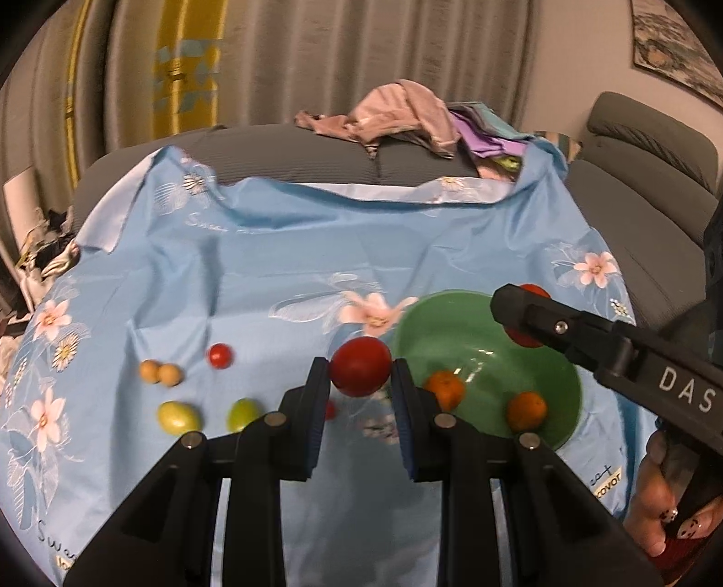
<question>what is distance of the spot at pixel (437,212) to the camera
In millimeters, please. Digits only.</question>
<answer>611</answer>
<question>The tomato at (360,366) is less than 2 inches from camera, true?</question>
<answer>no</answer>
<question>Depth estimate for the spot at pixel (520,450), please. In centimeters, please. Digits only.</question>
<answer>6.0</answer>
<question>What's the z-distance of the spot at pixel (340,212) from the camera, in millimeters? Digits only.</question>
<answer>590</answer>
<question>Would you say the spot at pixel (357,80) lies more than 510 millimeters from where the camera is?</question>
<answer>yes</answer>
